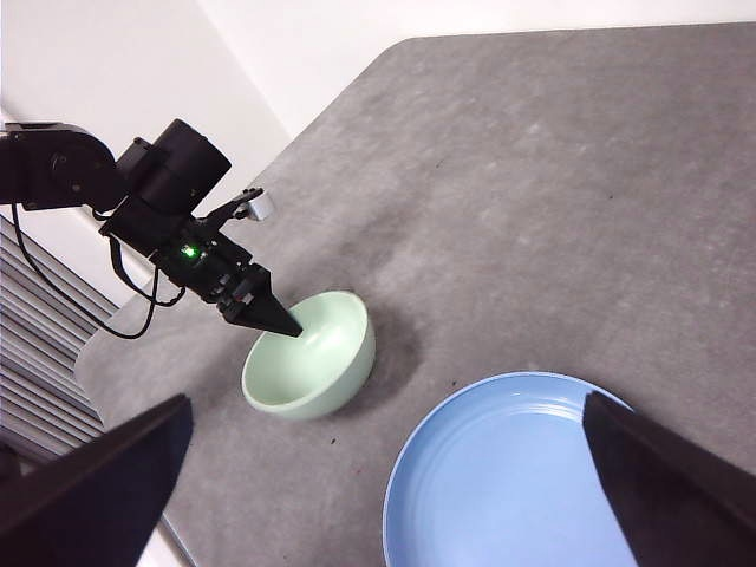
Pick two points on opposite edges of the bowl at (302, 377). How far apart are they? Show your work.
Real size ≈ 12.9 cm
Edge pixels: (257, 408), (367, 313)
Size in pixels = sqrt((367 - 257)^2 + (408 - 313)^2) = 145 px
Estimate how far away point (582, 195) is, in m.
0.540
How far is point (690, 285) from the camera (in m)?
0.426
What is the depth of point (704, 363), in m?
0.384
